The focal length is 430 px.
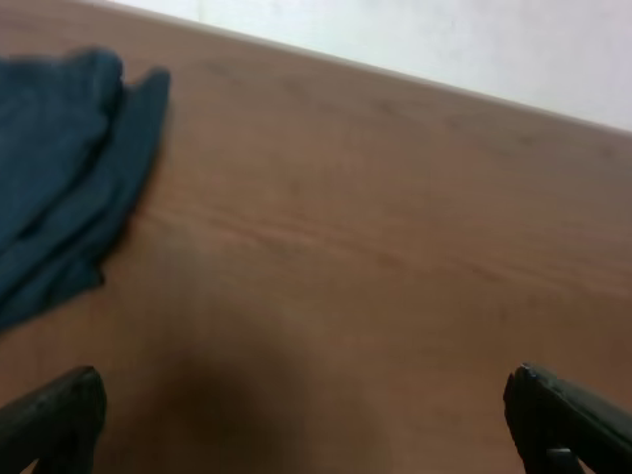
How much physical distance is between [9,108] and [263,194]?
0.176 meters

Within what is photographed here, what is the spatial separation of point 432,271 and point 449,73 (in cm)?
35.3

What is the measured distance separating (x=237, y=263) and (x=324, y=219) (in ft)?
0.282

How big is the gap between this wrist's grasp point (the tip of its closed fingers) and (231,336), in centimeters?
16.2

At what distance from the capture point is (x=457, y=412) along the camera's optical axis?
0.256 metres

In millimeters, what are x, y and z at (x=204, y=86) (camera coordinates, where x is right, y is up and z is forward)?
(-111, 151, 424)

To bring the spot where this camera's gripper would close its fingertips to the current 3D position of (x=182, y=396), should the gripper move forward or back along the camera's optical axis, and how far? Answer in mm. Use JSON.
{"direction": "forward", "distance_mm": 122}

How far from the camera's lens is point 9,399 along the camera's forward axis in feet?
0.637

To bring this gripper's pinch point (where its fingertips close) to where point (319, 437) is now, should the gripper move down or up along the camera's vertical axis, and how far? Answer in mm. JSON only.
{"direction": "down", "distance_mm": 71}

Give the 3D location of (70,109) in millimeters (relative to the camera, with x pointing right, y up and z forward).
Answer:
(-160, 83, 273)

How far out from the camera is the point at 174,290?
25.8cm

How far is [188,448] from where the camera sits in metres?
0.202

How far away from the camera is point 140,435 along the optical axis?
0.200 metres

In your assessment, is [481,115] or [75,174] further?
[481,115]

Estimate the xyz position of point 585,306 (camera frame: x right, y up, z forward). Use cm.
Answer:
(22.3, -5.7, 35.6)

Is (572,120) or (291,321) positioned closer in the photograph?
(291,321)

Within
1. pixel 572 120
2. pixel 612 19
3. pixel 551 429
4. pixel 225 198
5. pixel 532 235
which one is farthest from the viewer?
pixel 572 120

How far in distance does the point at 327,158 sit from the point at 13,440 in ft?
1.154

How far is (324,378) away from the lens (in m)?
0.247

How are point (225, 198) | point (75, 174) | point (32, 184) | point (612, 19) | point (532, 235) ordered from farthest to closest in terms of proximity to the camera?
point (612, 19) → point (532, 235) → point (225, 198) → point (75, 174) → point (32, 184)

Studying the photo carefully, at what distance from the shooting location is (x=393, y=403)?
24.8 cm

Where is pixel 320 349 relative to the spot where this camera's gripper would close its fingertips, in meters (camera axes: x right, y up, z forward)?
(0.005, -0.034, 0.164)

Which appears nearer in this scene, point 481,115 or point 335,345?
point 335,345

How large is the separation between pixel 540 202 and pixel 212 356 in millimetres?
376

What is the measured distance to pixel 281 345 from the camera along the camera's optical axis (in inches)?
9.98

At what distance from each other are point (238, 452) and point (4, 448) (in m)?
0.162

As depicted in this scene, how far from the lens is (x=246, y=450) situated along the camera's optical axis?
0.209m
